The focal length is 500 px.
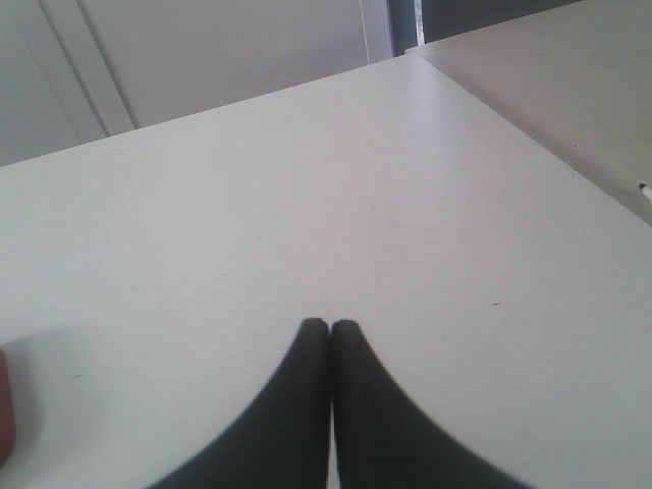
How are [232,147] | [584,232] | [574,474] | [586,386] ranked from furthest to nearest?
[232,147] > [584,232] > [586,386] > [574,474]

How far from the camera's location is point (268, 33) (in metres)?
0.970

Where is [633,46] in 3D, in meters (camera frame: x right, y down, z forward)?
(0.376, -0.217, 0.617)

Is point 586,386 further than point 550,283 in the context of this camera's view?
No

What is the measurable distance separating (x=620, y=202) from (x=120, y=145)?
58.2cm

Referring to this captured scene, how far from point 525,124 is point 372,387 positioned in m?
0.511

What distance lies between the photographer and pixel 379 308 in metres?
0.355

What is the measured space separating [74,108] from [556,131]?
2.799ft

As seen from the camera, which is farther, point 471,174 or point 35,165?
point 35,165

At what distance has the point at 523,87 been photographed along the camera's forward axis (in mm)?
602

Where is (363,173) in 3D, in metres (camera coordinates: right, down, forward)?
(0.039, -0.051, 0.508)

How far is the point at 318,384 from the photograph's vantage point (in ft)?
0.289

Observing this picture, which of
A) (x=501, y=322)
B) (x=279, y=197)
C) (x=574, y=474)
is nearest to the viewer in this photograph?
(x=574, y=474)

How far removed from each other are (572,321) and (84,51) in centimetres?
92.3

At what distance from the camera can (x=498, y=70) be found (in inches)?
25.62

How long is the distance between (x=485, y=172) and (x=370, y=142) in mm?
141

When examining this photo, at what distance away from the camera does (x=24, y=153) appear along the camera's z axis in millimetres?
989

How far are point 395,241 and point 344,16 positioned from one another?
702mm

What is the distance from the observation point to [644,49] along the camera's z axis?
60.5 cm

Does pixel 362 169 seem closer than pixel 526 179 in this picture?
No

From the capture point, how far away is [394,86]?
26.28 inches

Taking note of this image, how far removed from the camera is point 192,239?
0.464 m

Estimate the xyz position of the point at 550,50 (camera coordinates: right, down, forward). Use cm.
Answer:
(29.4, -22.6, 66.0)
